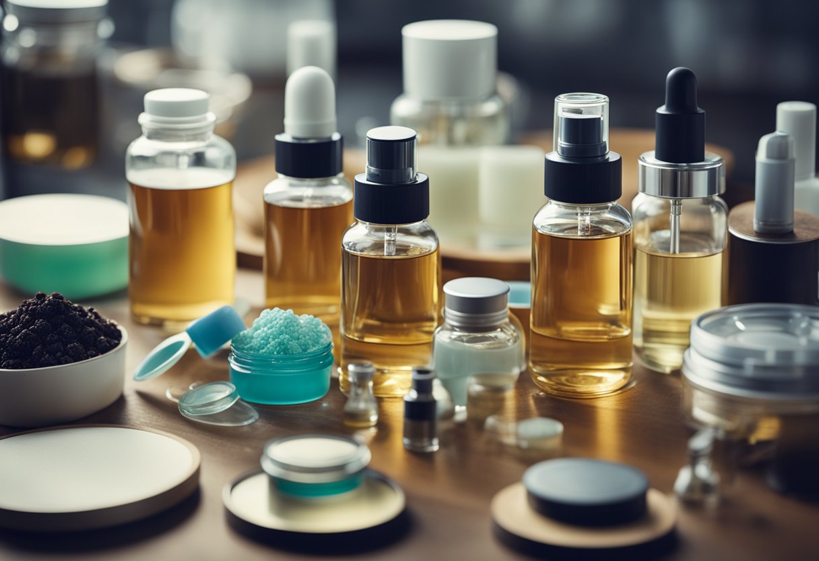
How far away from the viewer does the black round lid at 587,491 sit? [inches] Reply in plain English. Approximately 21.3 inches.
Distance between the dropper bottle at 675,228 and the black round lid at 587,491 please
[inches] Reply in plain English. It's about 5.7 inches.
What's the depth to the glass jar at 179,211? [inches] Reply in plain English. About 27.4 inches from the camera.
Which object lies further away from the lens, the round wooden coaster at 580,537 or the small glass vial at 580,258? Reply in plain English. The small glass vial is further.
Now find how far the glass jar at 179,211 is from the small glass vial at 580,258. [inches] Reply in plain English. Around 6.8 inches.
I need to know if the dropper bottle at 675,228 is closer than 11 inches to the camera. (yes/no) No
